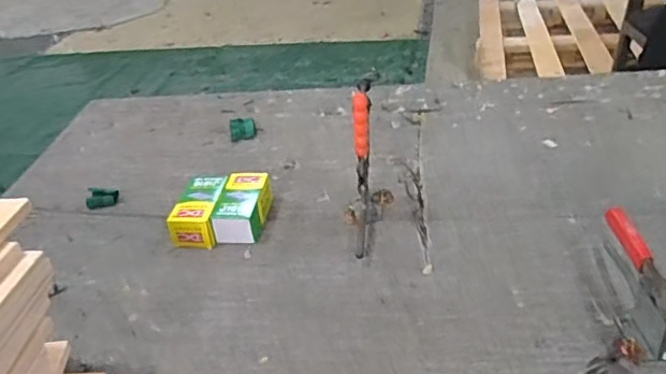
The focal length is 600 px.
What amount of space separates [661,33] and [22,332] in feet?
4.673

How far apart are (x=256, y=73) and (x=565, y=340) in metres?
2.232

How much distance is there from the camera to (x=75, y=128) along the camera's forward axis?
1280 mm

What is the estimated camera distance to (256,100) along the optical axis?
51.49 inches

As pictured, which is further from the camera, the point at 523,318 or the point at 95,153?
the point at 95,153

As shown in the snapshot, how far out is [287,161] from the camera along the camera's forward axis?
1.089m

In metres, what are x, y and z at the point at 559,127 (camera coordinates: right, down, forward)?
(0.412, -0.109, 1.085)

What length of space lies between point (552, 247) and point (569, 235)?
0.036 metres

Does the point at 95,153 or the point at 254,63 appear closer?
the point at 95,153

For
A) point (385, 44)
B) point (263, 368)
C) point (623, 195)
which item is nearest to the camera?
point (263, 368)

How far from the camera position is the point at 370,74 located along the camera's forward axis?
8.474 feet

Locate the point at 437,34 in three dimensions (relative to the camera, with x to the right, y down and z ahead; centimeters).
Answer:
(50.3, -73.0, 286.2)

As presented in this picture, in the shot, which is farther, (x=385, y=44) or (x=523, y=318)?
(x=385, y=44)

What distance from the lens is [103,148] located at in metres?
1.177

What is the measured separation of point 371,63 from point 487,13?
598 millimetres

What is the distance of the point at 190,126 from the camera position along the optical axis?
1.225 meters

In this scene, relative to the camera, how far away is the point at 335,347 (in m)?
0.722

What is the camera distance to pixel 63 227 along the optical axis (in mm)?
972

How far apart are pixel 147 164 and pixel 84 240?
0.219 meters

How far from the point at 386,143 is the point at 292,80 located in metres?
1.586

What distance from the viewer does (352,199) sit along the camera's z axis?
961mm

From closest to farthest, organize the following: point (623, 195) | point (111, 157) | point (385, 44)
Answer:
1. point (623, 195)
2. point (111, 157)
3. point (385, 44)

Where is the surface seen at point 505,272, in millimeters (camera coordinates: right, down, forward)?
(229, 113, 792)
